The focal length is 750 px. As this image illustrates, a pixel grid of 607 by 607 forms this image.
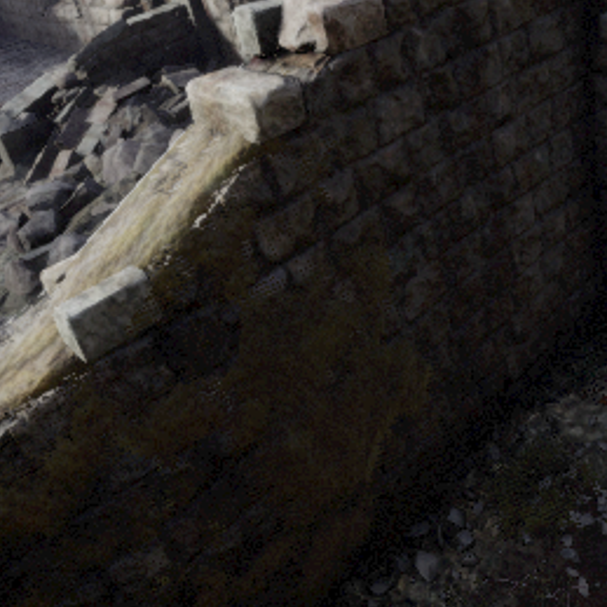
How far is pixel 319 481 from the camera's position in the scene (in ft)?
20.9

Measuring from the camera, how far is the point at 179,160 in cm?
542

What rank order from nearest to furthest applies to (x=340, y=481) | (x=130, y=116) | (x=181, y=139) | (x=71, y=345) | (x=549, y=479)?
(x=71, y=345), (x=181, y=139), (x=340, y=481), (x=549, y=479), (x=130, y=116)

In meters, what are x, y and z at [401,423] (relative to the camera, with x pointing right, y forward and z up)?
(0.94, 6.99, -1.06)

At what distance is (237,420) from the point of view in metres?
5.68

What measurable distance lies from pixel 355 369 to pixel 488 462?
2307mm

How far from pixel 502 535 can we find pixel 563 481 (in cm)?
79

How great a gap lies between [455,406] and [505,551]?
53.7 inches

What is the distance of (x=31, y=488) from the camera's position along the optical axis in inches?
194

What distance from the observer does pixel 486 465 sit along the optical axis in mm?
7718

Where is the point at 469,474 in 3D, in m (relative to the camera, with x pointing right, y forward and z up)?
(1.71, 7.69, -1.69)

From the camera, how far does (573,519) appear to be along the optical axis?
22.8 feet

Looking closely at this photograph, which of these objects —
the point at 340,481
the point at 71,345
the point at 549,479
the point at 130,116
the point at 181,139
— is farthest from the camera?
the point at 130,116

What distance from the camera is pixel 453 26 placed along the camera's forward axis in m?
5.83

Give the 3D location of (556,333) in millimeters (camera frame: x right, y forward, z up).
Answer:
(2925, 8404, -345)

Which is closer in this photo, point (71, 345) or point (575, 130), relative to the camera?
point (71, 345)

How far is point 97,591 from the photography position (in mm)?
5429

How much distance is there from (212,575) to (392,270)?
2.62m

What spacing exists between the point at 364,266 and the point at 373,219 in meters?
0.38

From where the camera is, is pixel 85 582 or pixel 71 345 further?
pixel 85 582

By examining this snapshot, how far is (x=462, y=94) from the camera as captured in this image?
20.2 ft

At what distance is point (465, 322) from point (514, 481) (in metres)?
1.60

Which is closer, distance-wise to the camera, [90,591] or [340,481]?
[90,591]
